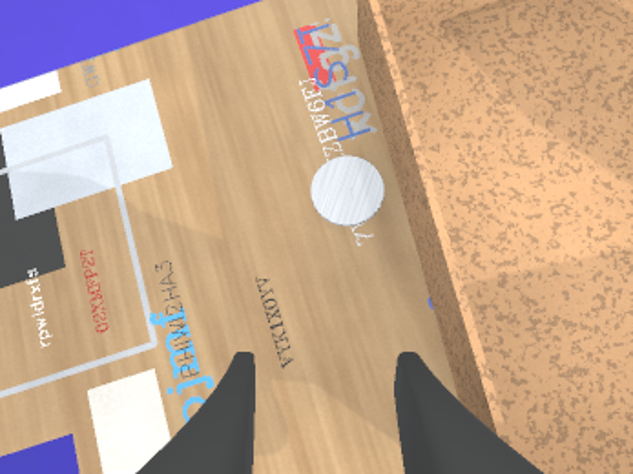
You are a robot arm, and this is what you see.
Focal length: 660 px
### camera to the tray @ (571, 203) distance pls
Approximately 19.2 centimetres.

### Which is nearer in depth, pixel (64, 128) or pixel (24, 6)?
Pixel (64, 128).

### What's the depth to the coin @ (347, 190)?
Approximately 19.9 centimetres.

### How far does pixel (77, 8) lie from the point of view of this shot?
Approximately 104.0 centimetres.

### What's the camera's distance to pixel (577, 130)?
Approximately 19.7 centimetres.

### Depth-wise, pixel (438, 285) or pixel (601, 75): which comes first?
Pixel (438, 285).

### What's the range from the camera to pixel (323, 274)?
Approximately 19.5 centimetres.

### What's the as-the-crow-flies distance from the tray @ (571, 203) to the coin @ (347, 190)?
Approximately 6.4 centimetres.

